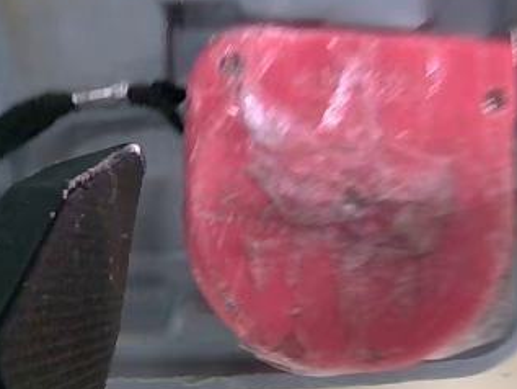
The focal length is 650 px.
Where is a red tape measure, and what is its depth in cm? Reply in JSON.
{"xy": [353, 200], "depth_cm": 10.9}
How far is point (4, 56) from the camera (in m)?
0.113
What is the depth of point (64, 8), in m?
0.113
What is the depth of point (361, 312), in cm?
10.5
